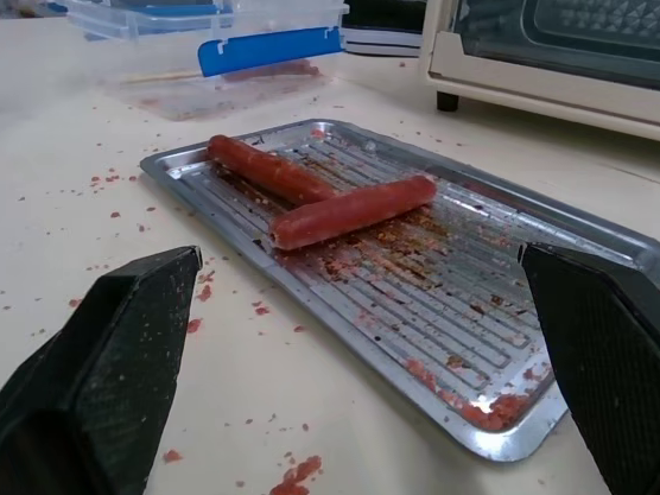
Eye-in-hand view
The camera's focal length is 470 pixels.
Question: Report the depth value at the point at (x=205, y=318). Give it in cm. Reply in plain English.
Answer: The depth is 17.8 cm.

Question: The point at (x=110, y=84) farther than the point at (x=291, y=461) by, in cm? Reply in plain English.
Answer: Roughly 32.0 cm farther from the camera.

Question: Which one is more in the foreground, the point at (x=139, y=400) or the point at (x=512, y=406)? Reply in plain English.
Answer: The point at (x=139, y=400) is nearer.

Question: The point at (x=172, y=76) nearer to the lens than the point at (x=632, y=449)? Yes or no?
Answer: no

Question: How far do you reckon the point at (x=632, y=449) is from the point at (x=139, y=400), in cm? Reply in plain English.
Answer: approx 7.3 cm

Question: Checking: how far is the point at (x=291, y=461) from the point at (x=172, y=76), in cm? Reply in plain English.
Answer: Around 45.2 cm.

